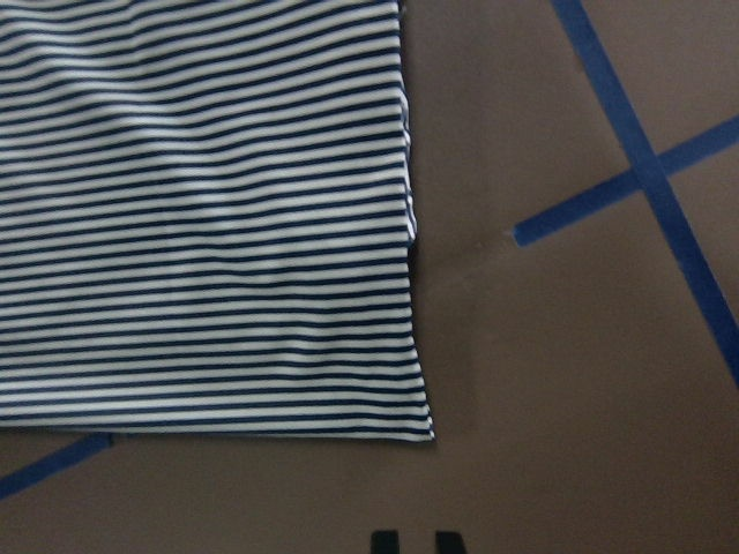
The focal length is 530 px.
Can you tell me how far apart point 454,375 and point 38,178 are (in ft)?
0.722

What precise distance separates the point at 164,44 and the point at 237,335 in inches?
5.45

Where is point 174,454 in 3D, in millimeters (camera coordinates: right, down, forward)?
(-96, 88, 261)

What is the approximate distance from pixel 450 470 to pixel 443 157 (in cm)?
14.0

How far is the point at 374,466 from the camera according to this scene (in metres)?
0.247

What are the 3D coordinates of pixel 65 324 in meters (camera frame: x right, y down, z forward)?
(-0.151, 0.025, 0.263)

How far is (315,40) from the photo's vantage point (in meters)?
0.235

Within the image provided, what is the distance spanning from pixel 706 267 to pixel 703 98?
0.226 feet

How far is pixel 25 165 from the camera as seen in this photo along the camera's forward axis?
0.853ft

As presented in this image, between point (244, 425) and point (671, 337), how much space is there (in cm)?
19.4

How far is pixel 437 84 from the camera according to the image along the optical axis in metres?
0.228

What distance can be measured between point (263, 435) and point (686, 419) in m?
0.187

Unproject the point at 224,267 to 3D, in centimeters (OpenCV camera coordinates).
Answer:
(-6.8, -0.4, 24.9)

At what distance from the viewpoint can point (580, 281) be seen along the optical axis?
0.227 meters

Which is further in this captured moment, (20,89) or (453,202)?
(20,89)

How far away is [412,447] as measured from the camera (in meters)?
0.244

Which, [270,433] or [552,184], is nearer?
[552,184]

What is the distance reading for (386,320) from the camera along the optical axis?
0.239m

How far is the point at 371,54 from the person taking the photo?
23.3cm

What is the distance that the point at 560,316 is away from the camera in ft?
0.752

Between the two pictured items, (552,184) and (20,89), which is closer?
(552,184)
